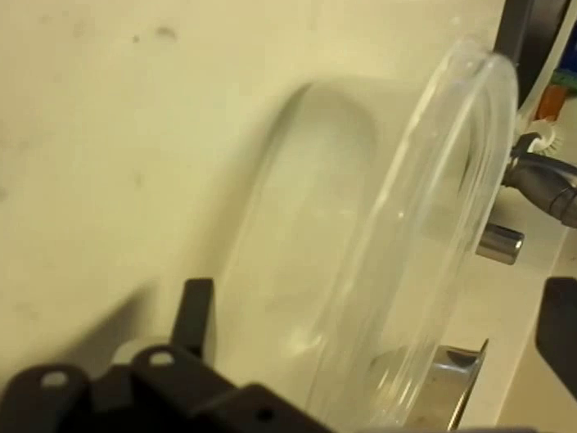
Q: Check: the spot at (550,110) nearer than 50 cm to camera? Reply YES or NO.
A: NO.
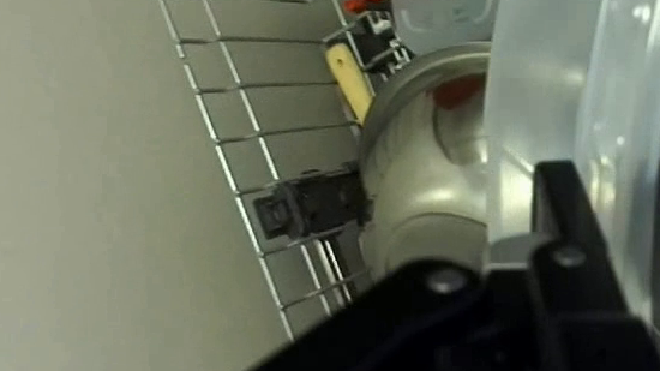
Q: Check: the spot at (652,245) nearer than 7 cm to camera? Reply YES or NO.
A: NO.
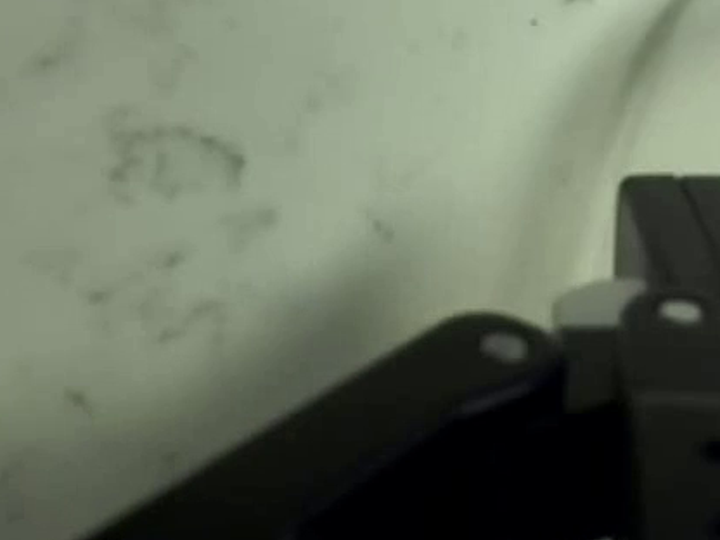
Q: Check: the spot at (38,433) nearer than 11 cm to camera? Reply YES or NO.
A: NO.
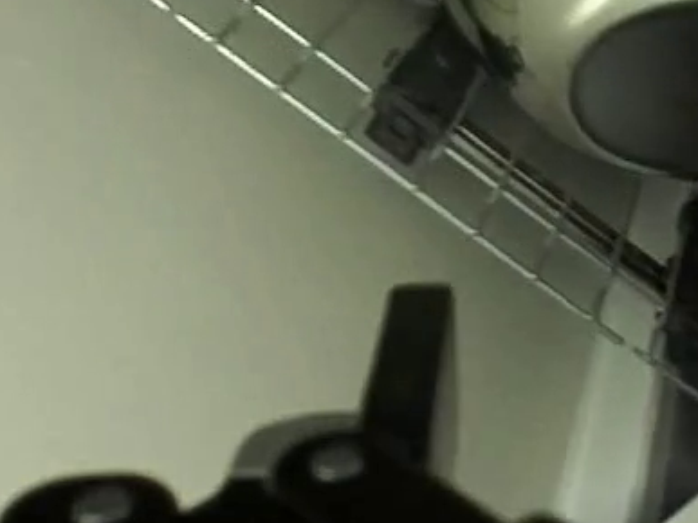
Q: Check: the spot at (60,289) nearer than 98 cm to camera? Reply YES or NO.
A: YES.
